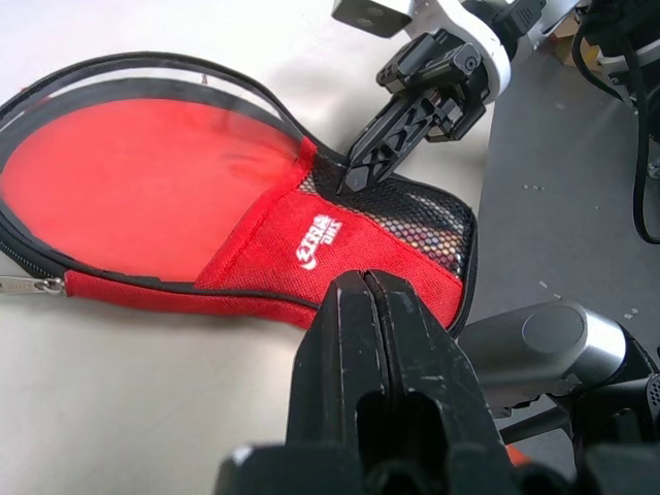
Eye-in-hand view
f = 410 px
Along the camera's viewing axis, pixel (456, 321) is 20.7 cm out.
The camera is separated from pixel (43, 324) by 17.2 cm.
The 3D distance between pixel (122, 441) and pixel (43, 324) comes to 6.3 cm.
